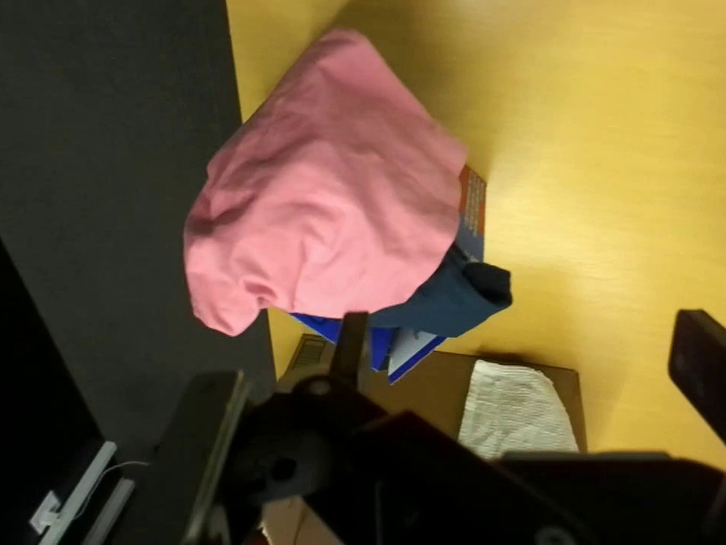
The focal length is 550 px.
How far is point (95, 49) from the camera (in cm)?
146.4
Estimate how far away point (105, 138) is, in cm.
164.7
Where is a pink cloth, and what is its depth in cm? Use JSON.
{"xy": [323, 218], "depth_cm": 40.1}
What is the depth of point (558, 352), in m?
0.867
